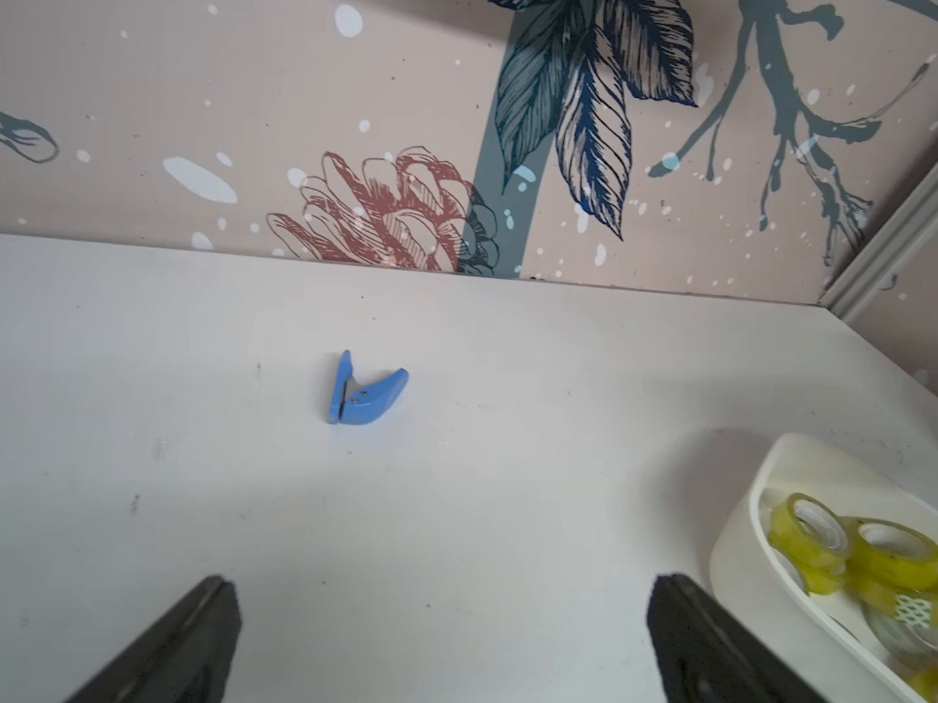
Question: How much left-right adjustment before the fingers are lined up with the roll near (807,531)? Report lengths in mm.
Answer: Relative to the jaws, the side-to-side position of the roll near (807,531) is 248 millimetres right.

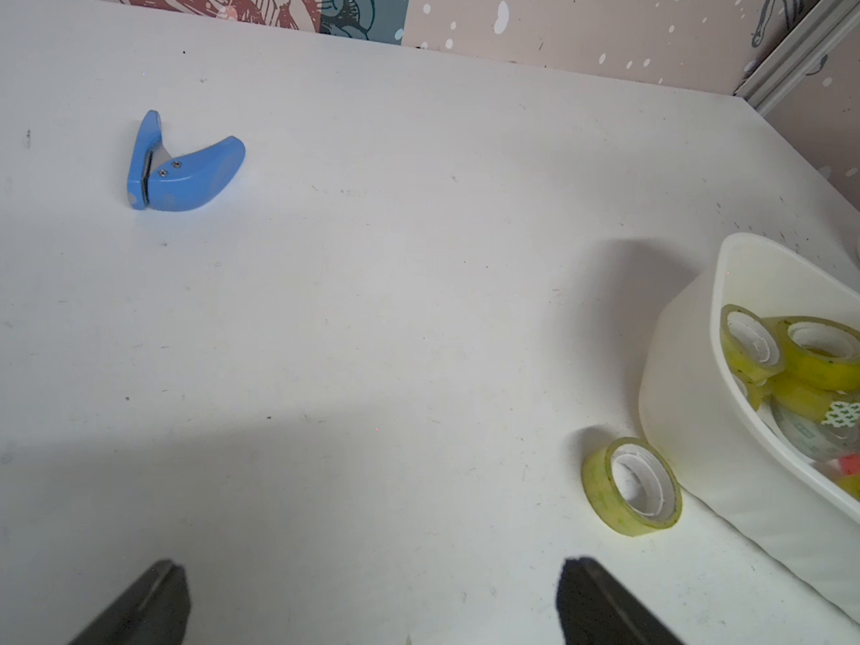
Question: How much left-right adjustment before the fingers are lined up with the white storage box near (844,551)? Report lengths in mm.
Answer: Relative to the jaws, the side-to-side position of the white storage box near (844,551) is 208 millimetres right.

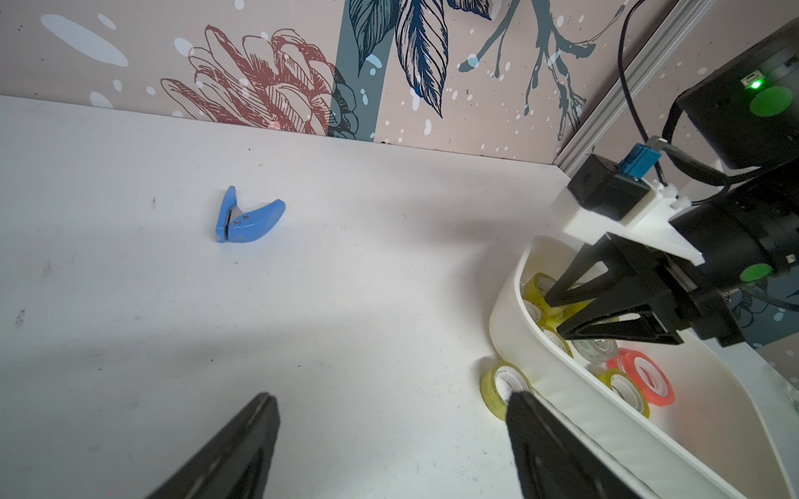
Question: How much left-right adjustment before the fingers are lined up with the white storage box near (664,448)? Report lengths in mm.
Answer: Relative to the jaws, the side-to-side position of the white storage box near (664,448) is 197 millimetres right.

